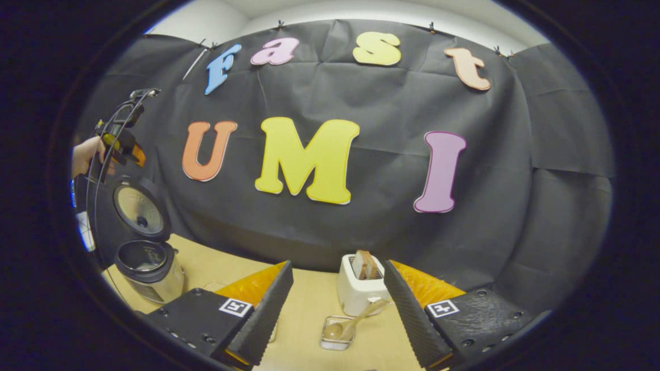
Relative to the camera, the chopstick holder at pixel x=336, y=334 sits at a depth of 29 centimeters.
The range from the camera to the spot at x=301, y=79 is 62 centimeters.
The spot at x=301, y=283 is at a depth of 60 centimeters.
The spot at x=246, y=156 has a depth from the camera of 66 centimeters.
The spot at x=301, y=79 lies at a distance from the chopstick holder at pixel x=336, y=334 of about 92 centimeters.
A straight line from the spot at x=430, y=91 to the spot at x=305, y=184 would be 60 centimeters long.
